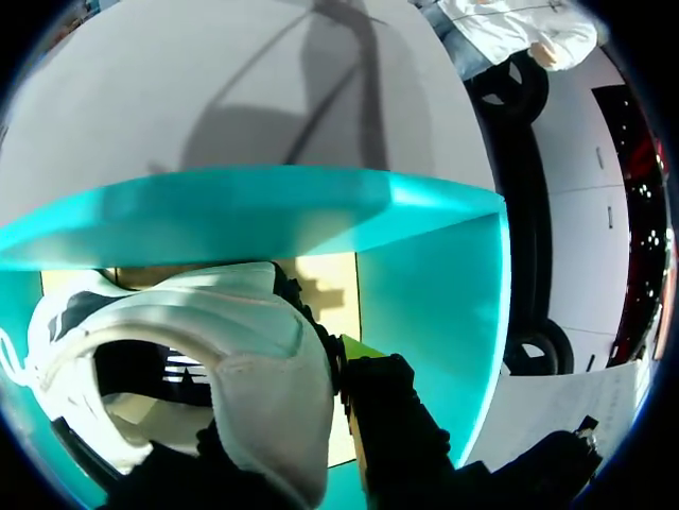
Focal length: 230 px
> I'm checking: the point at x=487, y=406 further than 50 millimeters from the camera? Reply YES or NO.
YES
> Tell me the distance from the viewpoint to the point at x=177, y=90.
It's 140 millimeters away.
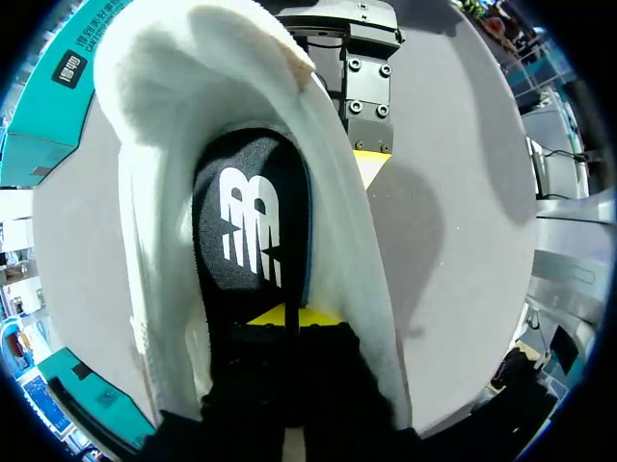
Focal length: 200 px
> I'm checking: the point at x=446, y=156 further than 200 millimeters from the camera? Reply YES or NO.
NO
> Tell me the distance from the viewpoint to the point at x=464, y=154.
It's 128 millimeters away.
